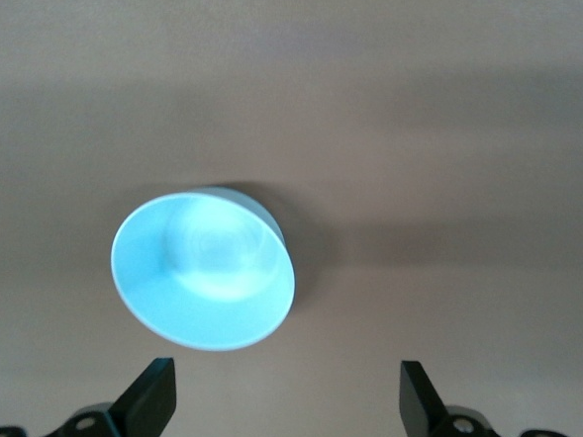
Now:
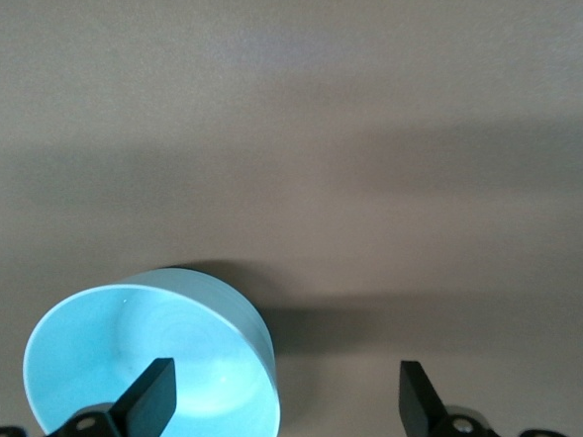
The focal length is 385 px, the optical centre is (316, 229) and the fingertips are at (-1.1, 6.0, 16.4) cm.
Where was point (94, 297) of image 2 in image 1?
[155, 208]
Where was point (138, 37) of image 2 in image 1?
[185, 3]
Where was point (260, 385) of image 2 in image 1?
[275, 276]
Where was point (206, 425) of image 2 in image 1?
[230, 308]
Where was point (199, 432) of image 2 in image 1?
[228, 311]
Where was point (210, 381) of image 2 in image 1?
[236, 274]
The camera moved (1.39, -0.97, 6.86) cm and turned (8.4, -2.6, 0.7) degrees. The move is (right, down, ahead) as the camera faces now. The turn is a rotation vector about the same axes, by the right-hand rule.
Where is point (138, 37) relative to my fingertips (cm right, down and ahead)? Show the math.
Same point in image 1: (185, 3)
Lens distortion: small
With the camera's turn undone = (185, 3) rotated by (-8.4, 2.6, -0.7) degrees = (210, 77)
Shift in x = 210 - 138 = 72 px
Pixels from centre = 210 - 316 = -106 px
Depth = (focal length * move right - pixels from centre * move ahead) / shift = (385 * 1.39 - (-106) * 6.86) / 72 = (535.15 - (-727.16)) / 72 = 1262.31 / 72 = 17.5 cm
Right of the camera ~ -8.2 cm
Down from the camera ~ -8.9 cm
From the fingertips = (right, down, depth) - fingertips = (-8.2, -8.9, 17.5) - (-1.1, 6.0, 16.4) = (-7.1, -14.9, 1.1) cm
Between the fingers? no
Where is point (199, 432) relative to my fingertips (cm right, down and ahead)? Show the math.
Same point in image 1: (228, 311)
Lens distortion: small
With the camera's turn undone = (228, 311) rotated by (-8.4, 2.6, -0.7) degrees = (244, 372)
Shift in y = 372 - 432 = -60 px
Pixels from centre = 372 - 229 = 143 px
Depth = (focal length * move down - pixels from centre * move ahead) / shift = (385 * (-0.97) - 143 * 6.86) / (-60) = (-373.45 - 980.98) / (-60) = -1354.43 / (-60) = 22.6 cm
Right of the camera ~ -6.9 cm
Down from the camera ~ 12.1 cm
From the fingertips = (right, down, depth) - fingertips = (-6.9, 12.1, 22.6) - (-1.1, 6.0, 16.4) = (-5.8, 6.1, 6.2) cm
Between the fingers? no
